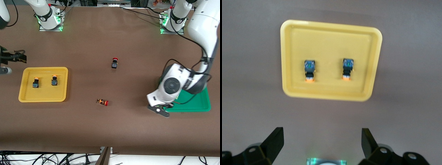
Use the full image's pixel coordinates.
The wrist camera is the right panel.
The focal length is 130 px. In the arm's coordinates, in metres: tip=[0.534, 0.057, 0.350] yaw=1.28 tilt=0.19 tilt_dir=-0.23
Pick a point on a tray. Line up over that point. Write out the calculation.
Tray: at (292, 51)
Spot straight below the gripper: (327, 70)
Offset right in the image ~ -0.124 m
Offset up in the image ~ 0.072 m
Image right, in the arm's axes = (cos(yaw), sin(yaw)) = (cos(1.28), sin(1.28)) = (0.287, 0.958)
Image up, in the arm's axes = (-sin(yaw), cos(yaw)) = (-0.958, 0.287)
Move = offset right * image right + offset up * image up = -0.124 * (0.287, 0.958) + 0.072 * (-0.958, 0.287) = (-0.105, -0.098) m
Goal = tip + move = (0.534, 0.057) + (-0.105, -0.098) = (0.429, -0.041) m
Distance to move = sqrt((-0.105)**2 + (-0.098)**2) = 0.144 m
Lined up before the move (within 0.02 m)? 0.144 >= 0.02, so no
